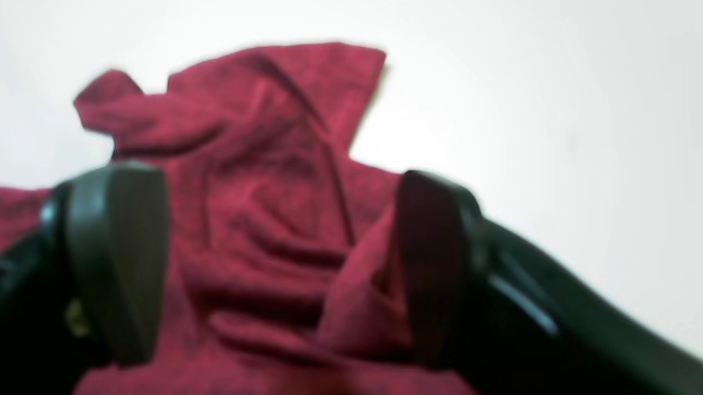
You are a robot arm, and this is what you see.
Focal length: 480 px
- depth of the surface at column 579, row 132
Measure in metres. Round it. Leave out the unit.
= 0.19
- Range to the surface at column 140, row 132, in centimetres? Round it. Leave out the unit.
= 23
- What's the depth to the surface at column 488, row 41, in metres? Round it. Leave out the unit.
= 0.22
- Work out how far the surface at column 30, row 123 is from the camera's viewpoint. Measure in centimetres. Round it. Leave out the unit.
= 25
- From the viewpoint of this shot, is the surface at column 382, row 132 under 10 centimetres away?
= No
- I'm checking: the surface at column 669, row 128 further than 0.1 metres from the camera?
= Yes
